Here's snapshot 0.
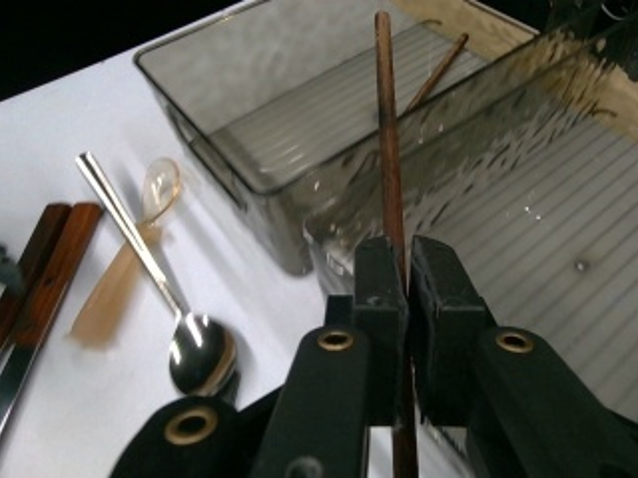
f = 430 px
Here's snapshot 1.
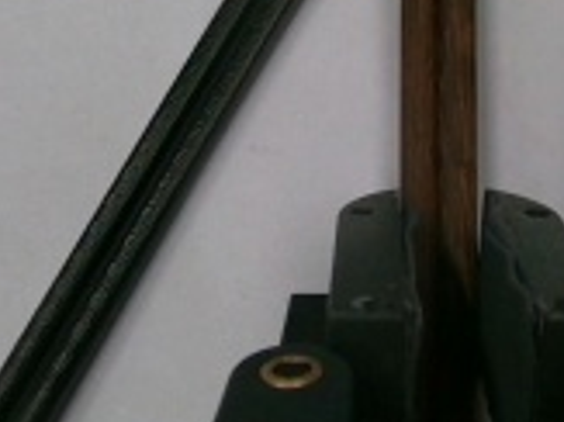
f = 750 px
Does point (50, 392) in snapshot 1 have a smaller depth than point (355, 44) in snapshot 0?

yes

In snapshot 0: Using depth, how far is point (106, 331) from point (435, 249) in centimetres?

21.4 cm

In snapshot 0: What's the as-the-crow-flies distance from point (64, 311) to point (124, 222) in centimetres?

6.2 cm

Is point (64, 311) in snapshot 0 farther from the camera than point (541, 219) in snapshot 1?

yes

